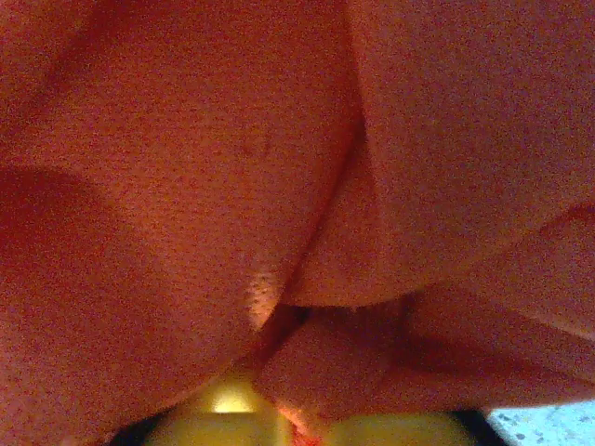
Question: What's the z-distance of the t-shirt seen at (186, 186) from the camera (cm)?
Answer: 5.7 centimeters

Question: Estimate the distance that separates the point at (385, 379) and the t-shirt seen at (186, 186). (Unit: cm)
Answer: 5.1 centimeters

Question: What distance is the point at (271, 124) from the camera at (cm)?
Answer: 5.5 centimeters

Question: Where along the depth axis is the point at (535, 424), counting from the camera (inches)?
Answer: 3.5 inches

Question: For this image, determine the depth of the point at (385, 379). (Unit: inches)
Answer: 2.7 inches

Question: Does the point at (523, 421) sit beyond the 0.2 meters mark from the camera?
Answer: no

